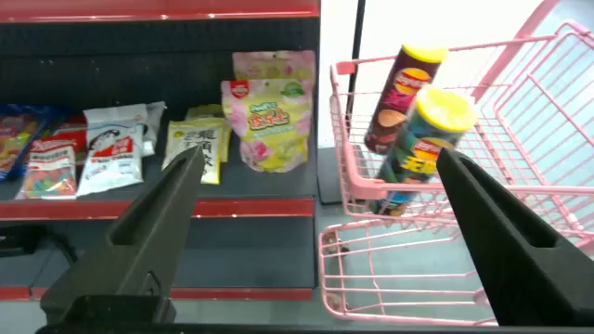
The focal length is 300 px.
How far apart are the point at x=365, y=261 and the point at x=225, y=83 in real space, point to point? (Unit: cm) 77.0 cm
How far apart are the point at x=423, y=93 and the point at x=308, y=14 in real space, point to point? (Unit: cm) 15.7 cm
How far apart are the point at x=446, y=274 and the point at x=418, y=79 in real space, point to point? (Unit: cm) 83.3 cm
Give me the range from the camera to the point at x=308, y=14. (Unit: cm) 32.3 cm
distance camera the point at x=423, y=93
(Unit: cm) 34.9 cm
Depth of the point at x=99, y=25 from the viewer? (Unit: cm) 64.5 cm
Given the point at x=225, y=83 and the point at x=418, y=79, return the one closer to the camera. the point at x=418, y=79
